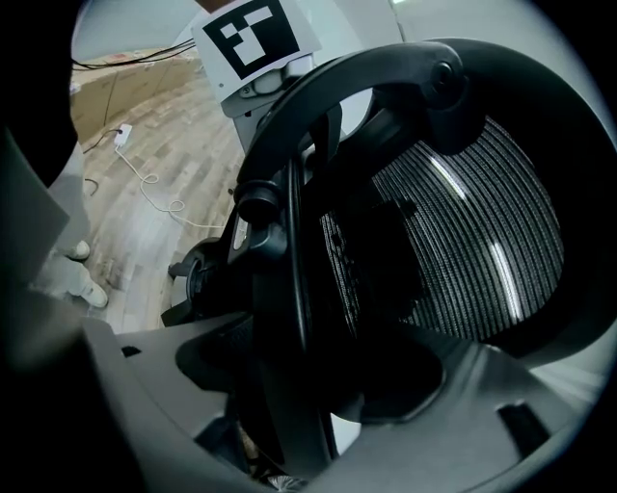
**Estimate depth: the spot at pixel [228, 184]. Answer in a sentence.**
Along the camera's viewing axis, the spot at pixel [228, 184] is 1362 mm out.

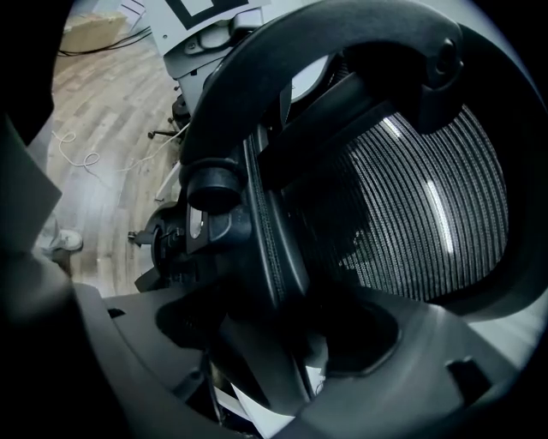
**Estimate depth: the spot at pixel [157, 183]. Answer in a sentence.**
Along the camera's viewing axis, the spot at pixel [157, 183] is 828 mm out.

